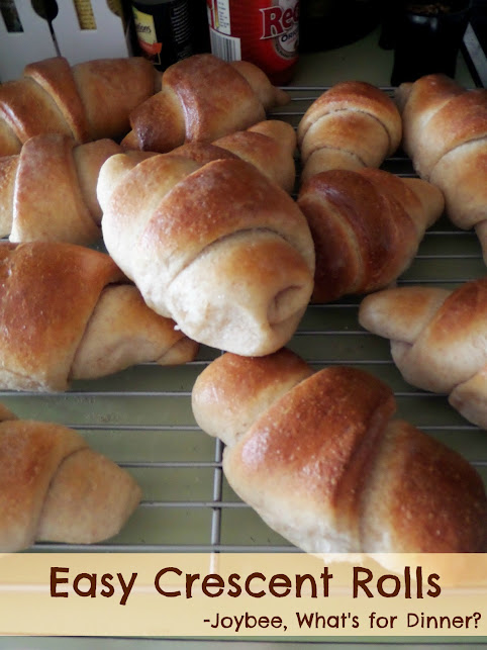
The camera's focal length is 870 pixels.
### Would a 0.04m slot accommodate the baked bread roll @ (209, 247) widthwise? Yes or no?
No.

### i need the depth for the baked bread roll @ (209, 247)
12.2in or so.

